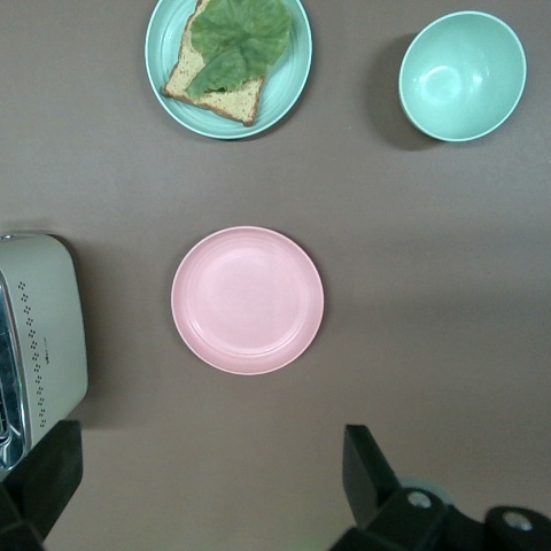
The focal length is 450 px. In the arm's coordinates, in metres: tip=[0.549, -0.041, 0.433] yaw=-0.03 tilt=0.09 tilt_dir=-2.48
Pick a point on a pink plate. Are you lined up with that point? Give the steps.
Pink plate: at (248, 300)
Going straight down, the gripper lands at: (257, 278)
Error right in the picture ≈ -0.012 m
Error up in the picture ≈ -0.028 m
Picture right, in the arm's axes = (cos(yaw), sin(yaw)) = (cos(-0.03), sin(-0.03)) = (1.000, -0.030)
Picture up, in the arm's axes = (-sin(yaw), cos(yaw)) = (0.030, 1.000)
Move = error right × picture right + error up × picture up = -0.012 × (1.000, -0.030) + (-0.028) × (0.030, 1.000) = (-0.013, -0.028) m
New position = tip + move = (0.549, -0.041) + (-0.013, -0.028) = (0.536, -0.069) m
Length of the move = √((-0.013)² + (-0.028)²) = 0.031 m
Lined up (within 0.02 m)? 0.031 ≥ 0.02, so no
